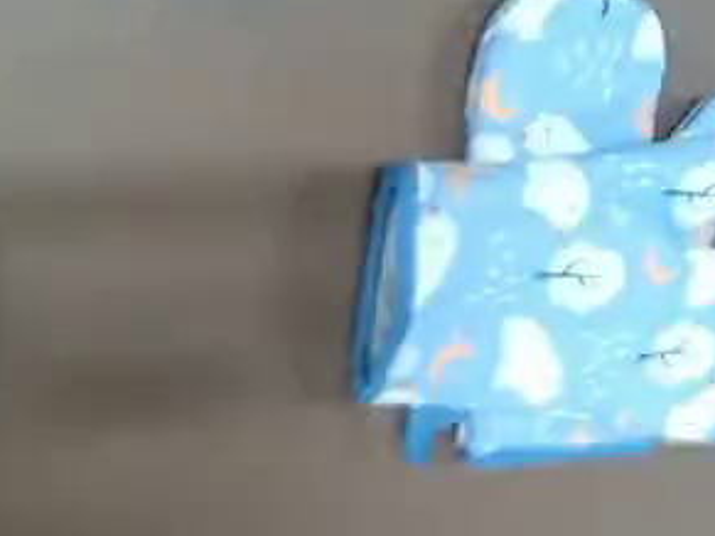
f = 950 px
- lens-to-spot at pixel (708, 116) distance: 0.530 metres.
- the spot at pixel (581, 384) distance to camera: 0.524 metres.
- the spot at pixel (477, 52) distance to camera: 0.478 metres.
- range the spot at pixel (477, 52) to the spot at pixel (694, 163): 0.133 metres.
- estimated depth of the spot at pixel (635, 288): 0.517 metres.
- the spot at pixel (708, 116) to the spot at pixel (635, 288) straight line: 0.103 metres.
- distance from camera to the spot at pixel (694, 163): 0.514 metres.
